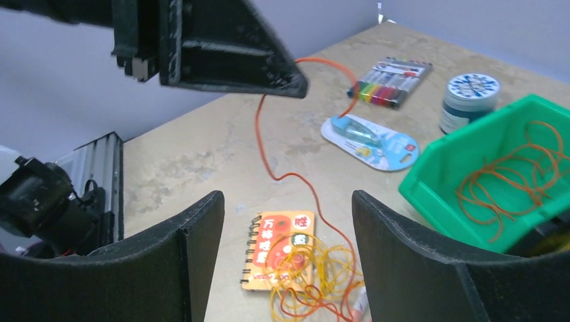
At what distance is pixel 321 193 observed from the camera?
1.346 ft

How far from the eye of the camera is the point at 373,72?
565 mm

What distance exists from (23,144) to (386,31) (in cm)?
84.8

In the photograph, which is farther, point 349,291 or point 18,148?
point 18,148

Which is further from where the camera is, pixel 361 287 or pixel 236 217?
pixel 236 217

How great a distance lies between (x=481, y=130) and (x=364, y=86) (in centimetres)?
25.5

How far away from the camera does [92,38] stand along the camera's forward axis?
551mm

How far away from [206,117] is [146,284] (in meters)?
0.596

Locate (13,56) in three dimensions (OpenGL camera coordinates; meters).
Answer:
(-0.499, 0.198, -0.521)

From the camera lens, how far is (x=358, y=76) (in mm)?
590

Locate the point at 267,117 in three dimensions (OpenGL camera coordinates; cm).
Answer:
(-4.4, 9.4, -56.9)

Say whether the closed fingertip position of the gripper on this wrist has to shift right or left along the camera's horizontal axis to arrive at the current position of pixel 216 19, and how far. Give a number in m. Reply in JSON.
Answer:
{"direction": "left", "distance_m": 0.038}

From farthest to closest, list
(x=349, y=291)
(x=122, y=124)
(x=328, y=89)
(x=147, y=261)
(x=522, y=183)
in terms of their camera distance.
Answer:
(x=122, y=124), (x=328, y=89), (x=522, y=183), (x=349, y=291), (x=147, y=261)

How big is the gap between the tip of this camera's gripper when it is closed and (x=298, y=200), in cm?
26.6

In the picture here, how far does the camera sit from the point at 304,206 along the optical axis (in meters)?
0.402

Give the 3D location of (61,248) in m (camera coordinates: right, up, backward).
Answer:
(-0.338, -0.122, -0.426)

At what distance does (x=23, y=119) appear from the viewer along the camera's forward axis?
58.5 centimetres

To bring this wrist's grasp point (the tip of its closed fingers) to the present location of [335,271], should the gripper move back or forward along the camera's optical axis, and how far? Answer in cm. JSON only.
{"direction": "forward", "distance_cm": 17.9}

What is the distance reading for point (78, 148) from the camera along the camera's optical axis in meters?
0.665

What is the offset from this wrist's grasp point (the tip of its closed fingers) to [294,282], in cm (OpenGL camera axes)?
(0.6, -11.4, -17.3)

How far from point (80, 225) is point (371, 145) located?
0.454 m

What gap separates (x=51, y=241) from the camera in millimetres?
416

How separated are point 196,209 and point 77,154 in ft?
2.275

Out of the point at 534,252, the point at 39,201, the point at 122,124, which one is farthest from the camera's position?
the point at 122,124

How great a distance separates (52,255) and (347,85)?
57.7cm

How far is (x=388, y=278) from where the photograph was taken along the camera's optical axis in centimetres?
9.5

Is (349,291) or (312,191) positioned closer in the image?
(349,291)
